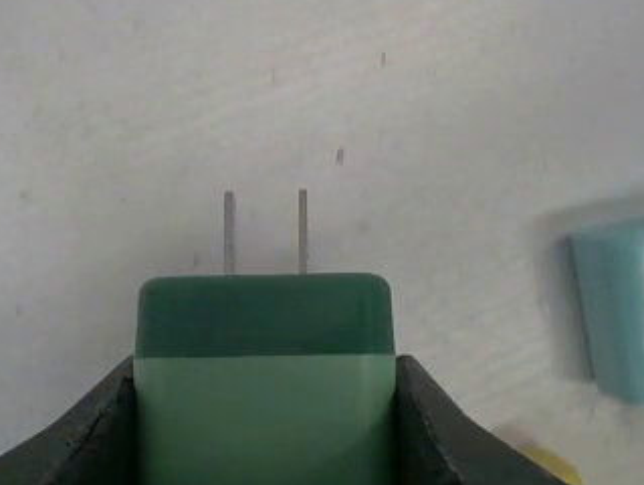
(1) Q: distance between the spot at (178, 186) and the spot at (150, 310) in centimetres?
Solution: Roughly 7.5 centimetres
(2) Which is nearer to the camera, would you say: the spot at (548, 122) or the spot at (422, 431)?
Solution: The spot at (422, 431)
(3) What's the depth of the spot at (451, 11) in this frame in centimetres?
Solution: Roughly 20.0 centimetres
